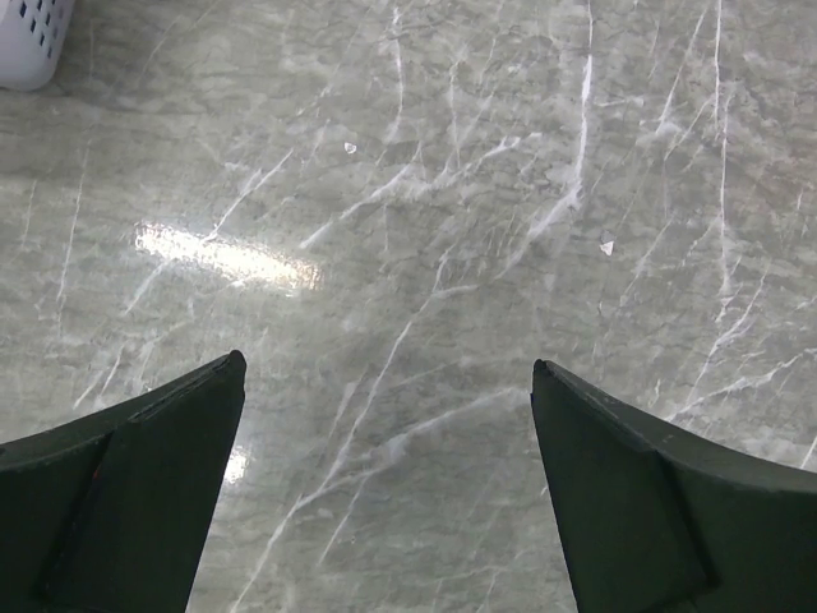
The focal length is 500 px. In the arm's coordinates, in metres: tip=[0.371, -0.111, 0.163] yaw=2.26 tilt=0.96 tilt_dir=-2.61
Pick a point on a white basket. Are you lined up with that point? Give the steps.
White basket: pixel (26, 38)
Where the gripper would land, going straight down: (343, 355)
Offset right in the image ≈ -0.149 m
Offset up in the image ≈ 0.140 m
Image right, in the arm's axes = (cos(yaw), sin(yaw)) = (cos(2.26), sin(2.26)) = (-0.636, 0.772)
Image up, in the arm's axes = (-sin(yaw), cos(yaw)) = (-0.772, -0.636)
Move = offset right * image right + offset up * image up = -0.149 * (-0.636, 0.772) + 0.140 * (-0.772, -0.636) = (-0.013, -0.204) m
Target = tip + move = (0.371, -0.111) + (-0.013, -0.204) = (0.358, -0.315) m
Distance to move = sqrt((-0.013)^2 + (-0.204)^2) = 0.204 m
Lined up (within 0.02 m)? 0.204 >= 0.02, so no
